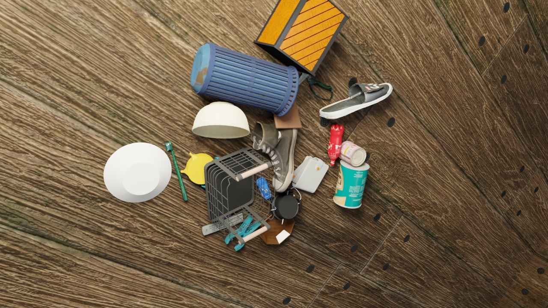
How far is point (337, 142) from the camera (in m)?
1.28
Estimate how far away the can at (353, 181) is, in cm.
136.2
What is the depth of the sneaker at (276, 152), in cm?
117.5
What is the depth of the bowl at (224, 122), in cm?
103.8
